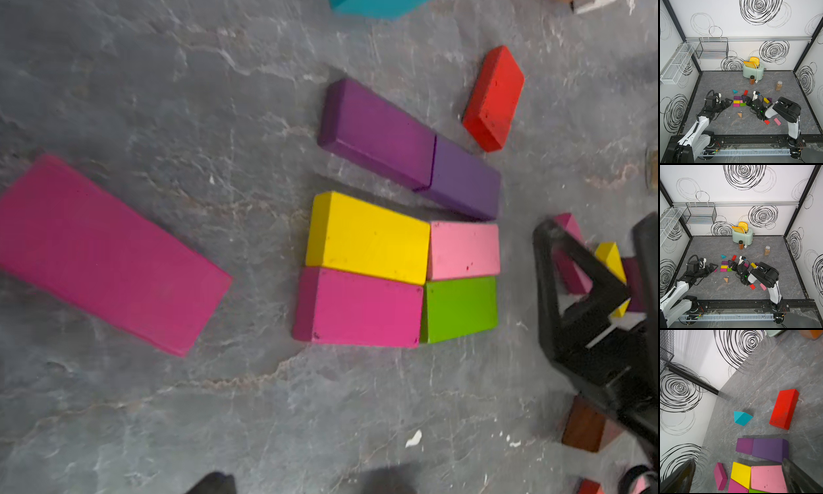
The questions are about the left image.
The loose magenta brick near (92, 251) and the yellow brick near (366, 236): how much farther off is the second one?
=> 5.4 cm.
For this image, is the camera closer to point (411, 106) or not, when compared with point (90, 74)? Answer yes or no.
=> No.
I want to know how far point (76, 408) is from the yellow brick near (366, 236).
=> 11.1 cm.
